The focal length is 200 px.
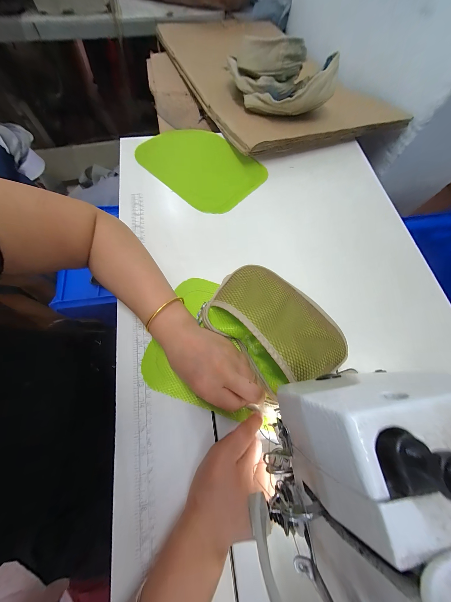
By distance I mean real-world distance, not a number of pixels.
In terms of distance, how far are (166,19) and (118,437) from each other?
3.713ft

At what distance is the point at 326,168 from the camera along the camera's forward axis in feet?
1.40

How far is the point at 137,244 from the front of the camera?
0.28 metres

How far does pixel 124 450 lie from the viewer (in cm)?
24.3

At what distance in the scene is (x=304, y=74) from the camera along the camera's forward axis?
45.6cm

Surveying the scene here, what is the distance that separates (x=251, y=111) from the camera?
1.448 feet

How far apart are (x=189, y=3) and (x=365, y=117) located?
2.400 feet

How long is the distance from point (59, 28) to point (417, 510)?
1188 millimetres

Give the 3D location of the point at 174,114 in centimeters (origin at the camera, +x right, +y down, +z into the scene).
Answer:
(-13.4, -49.2, 53.2)

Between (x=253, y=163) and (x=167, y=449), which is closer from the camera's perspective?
(x=167, y=449)

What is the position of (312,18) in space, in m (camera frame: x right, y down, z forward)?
(0.347, -1.126, 0.806)

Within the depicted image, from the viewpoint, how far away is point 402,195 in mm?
680

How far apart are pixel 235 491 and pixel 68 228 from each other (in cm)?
31.1

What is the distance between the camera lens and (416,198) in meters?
0.70

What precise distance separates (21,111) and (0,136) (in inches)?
20.03

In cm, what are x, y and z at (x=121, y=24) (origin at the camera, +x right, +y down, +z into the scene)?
(-31.5, -83.8, 61.4)

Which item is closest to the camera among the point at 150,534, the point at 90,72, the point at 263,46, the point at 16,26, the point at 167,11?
the point at 150,534

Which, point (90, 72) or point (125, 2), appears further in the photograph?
point (90, 72)

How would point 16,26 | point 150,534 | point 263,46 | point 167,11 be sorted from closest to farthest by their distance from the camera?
point 150,534 < point 263,46 < point 16,26 < point 167,11

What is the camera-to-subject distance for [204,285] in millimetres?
327

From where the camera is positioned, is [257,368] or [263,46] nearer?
[257,368]

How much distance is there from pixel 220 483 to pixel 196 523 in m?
0.04

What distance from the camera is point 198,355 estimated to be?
0.741 ft
